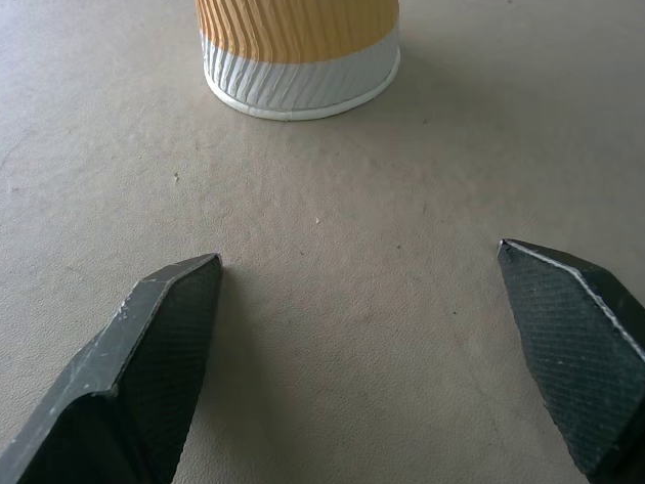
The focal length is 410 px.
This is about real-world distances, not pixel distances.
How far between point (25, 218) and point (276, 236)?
7.2 cm

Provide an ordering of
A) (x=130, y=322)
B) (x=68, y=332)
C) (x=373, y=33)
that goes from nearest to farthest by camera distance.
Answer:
(x=130, y=322)
(x=68, y=332)
(x=373, y=33)

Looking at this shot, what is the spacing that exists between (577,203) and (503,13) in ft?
0.311

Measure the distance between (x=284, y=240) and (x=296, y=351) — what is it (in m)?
0.031

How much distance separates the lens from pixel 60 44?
0.160 metres

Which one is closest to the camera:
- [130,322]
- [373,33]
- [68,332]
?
[130,322]

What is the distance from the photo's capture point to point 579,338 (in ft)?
0.224

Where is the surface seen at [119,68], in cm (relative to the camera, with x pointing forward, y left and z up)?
(15.0, 7.6, 6.6)

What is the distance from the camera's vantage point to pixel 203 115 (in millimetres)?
135

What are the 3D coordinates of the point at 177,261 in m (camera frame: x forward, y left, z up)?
(0.106, 0.038, -0.005)

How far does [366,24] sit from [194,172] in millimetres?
66

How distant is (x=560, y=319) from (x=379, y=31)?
0.308 feet

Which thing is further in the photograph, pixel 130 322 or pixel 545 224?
pixel 545 224

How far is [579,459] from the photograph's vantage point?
67 millimetres

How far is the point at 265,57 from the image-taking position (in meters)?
0.116

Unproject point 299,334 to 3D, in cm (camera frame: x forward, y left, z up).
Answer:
(9.5, 0.5, -2.2)

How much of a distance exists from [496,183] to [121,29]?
15.8 centimetres

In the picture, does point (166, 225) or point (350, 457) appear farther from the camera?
point (166, 225)

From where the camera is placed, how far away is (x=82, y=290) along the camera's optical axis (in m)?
0.101

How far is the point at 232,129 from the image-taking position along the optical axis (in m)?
0.131

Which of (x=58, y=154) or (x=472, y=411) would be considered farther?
(x=58, y=154)

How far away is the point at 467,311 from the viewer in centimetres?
9.7

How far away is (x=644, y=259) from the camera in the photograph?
102 mm
